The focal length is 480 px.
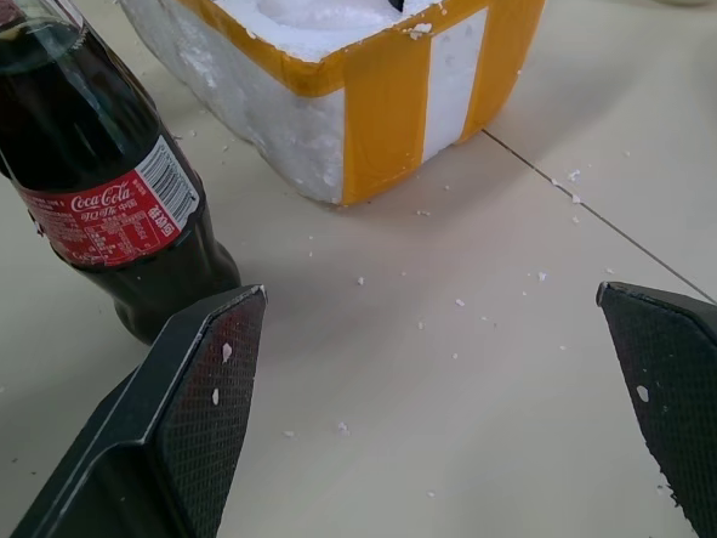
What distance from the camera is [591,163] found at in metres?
0.30

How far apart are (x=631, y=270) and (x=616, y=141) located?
10.0 cm

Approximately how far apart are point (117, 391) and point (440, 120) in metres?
0.23

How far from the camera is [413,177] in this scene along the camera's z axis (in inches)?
11.40

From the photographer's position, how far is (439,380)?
0.717 ft

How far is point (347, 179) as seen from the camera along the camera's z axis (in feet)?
0.79

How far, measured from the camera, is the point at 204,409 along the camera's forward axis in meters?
0.07

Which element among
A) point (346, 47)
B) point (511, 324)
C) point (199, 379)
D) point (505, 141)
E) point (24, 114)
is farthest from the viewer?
point (505, 141)

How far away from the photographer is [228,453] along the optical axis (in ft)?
0.25

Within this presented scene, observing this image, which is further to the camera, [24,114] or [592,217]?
[592,217]

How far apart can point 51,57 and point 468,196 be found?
21.6 cm

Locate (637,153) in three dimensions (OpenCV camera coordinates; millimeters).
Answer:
(177, -73, 300)

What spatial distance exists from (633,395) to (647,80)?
333 mm

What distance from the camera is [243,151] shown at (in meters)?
0.30

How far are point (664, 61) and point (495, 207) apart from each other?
0.651 ft

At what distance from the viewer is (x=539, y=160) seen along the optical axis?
29.7 cm

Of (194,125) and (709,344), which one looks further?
(194,125)

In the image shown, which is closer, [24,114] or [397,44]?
[24,114]

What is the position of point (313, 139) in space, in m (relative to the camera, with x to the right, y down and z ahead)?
(-0.020, -0.058, 0.214)

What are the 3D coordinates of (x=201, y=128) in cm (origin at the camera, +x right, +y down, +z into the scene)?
(-10.2, -9.2, 31.4)

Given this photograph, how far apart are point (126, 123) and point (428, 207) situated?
176mm

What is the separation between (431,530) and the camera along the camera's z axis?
0.18m

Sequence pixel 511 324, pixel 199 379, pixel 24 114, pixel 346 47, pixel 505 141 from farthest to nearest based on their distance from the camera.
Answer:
pixel 505 141 → pixel 511 324 → pixel 346 47 → pixel 24 114 → pixel 199 379
